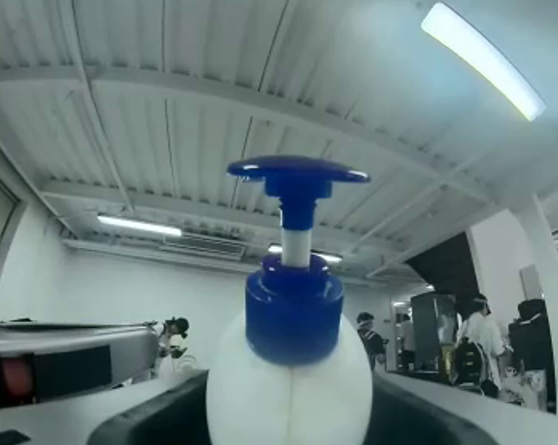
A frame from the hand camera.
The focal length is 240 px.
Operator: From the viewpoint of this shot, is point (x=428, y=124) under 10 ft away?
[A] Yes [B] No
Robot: A
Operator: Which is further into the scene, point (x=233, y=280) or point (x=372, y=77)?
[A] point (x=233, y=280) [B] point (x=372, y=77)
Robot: A
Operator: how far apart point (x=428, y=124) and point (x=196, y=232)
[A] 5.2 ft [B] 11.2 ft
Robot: B
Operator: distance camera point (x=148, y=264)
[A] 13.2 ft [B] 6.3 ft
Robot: A
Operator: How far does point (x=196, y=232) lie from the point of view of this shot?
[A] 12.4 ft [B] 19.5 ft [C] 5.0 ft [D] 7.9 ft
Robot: A
